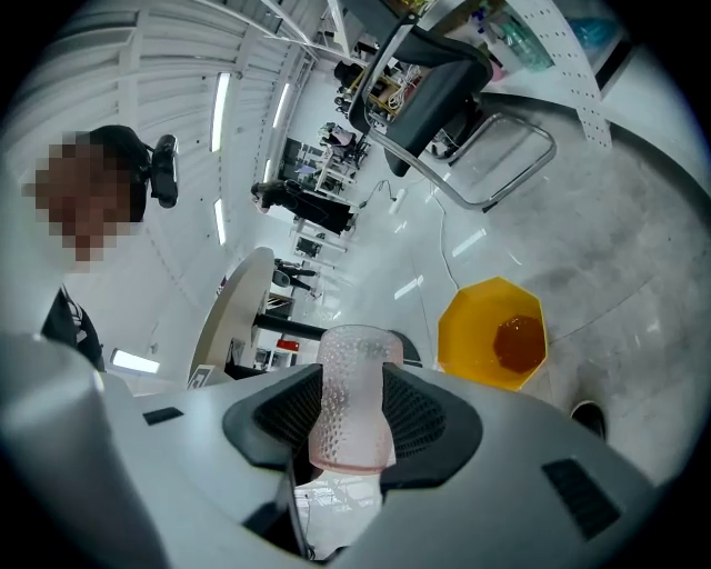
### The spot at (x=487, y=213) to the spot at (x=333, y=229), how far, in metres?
2.028 m

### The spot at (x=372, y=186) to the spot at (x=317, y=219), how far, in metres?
0.926 m

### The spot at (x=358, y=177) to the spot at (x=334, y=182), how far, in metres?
1.597 m

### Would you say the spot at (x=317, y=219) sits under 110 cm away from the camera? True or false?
false

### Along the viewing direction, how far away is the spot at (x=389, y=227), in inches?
53.9 in

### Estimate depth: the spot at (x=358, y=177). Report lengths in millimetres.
3408 mm

